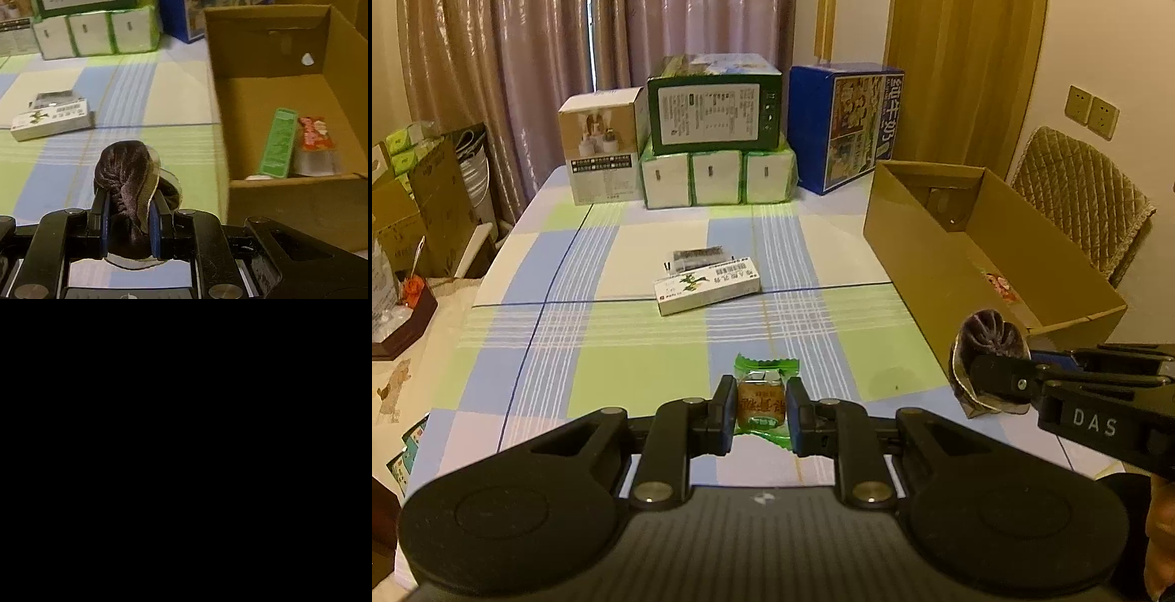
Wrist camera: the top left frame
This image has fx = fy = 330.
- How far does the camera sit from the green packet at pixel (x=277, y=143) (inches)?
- About 14.3 inches
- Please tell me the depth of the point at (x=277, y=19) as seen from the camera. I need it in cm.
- About 47.6 centimeters
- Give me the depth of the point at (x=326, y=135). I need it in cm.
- About 38.5 centimeters
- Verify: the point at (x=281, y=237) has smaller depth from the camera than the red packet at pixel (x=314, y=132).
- Yes
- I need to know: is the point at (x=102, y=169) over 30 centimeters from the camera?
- No
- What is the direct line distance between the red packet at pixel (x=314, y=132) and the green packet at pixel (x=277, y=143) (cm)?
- About 6.3 centimeters
